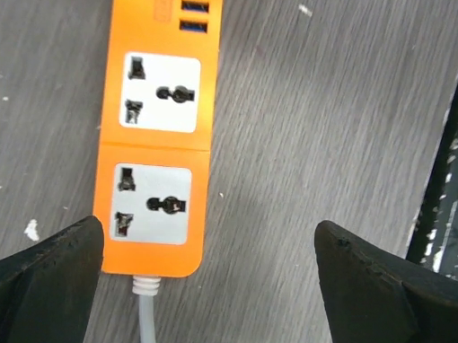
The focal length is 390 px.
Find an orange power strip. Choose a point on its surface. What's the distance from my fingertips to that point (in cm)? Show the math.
Where the fingertips would meet: pixel (207, 227), depth ≈ 14.9 cm
Orange power strip: pixel (152, 174), depth ≈ 17.0 cm
Ahead = object depth - fingertip depth = 17.0 - 14.9 = 2.1 cm
Right of the fingertips ≈ -2.5 cm
Down from the fingertips ≈ -2.1 cm
Distance = √(ahead² + right² + down²) = √(2.1² + (-2.5)² + (-2.1)²) = 3.9 cm
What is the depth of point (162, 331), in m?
0.197
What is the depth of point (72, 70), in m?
0.198
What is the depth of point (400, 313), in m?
0.081
